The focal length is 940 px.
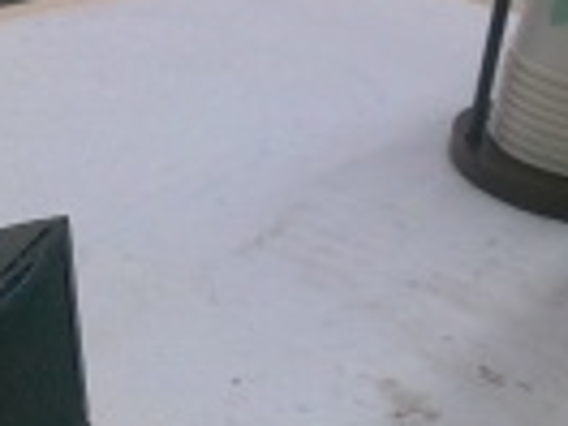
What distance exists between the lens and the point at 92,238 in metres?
0.32

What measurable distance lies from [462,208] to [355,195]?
0.140ft

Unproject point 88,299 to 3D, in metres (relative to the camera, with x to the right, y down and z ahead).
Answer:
(-0.060, 0.027, 0.292)

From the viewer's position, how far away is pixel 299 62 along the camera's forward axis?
50.4 cm

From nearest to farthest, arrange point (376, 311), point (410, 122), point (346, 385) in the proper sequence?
point (346, 385) < point (376, 311) < point (410, 122)

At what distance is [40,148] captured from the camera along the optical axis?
1.263 feet

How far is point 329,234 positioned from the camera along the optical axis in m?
0.34

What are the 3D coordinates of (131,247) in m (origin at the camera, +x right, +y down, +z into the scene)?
(-0.051, 0.012, 0.320)

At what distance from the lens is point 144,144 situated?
15.59 inches

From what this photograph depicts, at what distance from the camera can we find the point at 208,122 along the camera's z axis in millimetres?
420

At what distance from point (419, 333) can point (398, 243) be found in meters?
0.06

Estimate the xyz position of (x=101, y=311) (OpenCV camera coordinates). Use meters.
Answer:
(-0.055, 0.030, 0.287)

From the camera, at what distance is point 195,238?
1.080ft

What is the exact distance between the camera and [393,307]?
300 millimetres

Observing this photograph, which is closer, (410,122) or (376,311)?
(376,311)

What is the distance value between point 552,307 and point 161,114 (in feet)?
0.66

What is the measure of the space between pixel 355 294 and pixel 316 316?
20mm

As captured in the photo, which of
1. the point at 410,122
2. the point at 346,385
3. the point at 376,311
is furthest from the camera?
the point at 410,122

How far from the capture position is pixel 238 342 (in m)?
0.28

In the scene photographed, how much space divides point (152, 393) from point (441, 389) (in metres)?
0.08

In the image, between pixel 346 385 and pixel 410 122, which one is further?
pixel 410 122

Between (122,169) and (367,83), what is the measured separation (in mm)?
161
